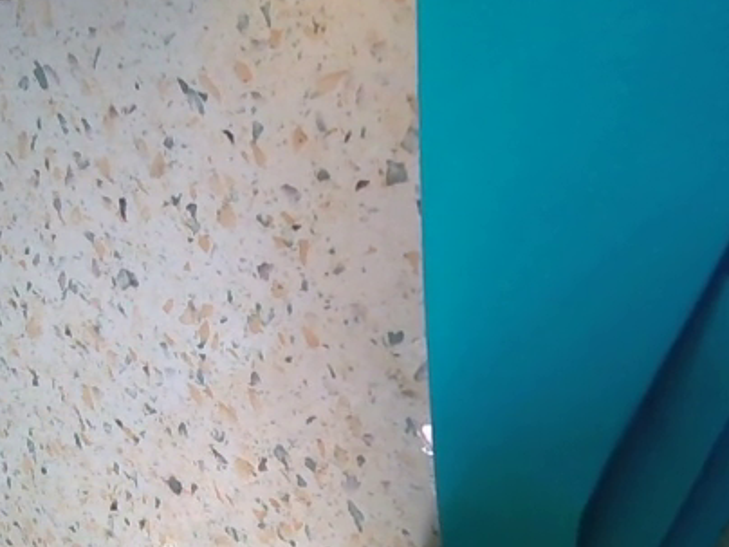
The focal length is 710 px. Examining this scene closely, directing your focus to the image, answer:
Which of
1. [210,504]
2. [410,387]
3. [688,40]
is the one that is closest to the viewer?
[688,40]

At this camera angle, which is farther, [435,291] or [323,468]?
[323,468]

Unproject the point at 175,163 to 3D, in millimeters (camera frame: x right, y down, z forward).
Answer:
(-28, -16, 109)

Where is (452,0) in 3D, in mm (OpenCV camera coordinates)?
(9, -27, 72)

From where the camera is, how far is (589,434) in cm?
6.9

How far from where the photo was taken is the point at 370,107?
85mm

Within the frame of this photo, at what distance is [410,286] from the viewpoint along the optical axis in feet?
0.280

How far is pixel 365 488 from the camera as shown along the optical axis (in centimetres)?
9.5

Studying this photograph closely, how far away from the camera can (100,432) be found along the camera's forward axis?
0.137 m

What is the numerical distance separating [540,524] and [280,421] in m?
0.044

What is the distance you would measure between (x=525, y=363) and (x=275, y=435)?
0.155 ft

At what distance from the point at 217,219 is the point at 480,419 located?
5.1 cm

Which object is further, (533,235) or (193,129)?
(193,129)

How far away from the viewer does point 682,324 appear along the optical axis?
0.203 feet

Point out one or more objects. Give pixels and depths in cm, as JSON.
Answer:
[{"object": "paper", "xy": [596, 168], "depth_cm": 6.5}]

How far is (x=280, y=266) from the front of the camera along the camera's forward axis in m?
0.099

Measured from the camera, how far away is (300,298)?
0.097 metres

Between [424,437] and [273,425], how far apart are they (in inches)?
1.09
